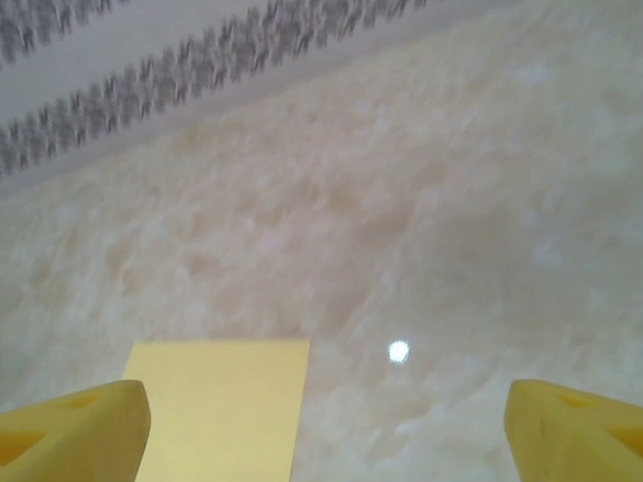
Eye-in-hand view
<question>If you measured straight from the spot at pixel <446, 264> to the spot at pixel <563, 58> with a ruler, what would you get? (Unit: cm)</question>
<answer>23.5 centimeters.</answer>
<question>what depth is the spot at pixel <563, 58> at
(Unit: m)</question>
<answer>0.391 meters.</answer>
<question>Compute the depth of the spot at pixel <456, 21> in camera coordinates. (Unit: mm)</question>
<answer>475 millimeters.</answer>
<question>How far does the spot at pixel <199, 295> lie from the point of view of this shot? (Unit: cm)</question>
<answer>40.7 centimeters.</answer>
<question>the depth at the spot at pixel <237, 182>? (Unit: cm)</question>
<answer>47.7 centimeters.</answer>
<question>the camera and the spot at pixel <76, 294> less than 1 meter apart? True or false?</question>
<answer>True.</answer>
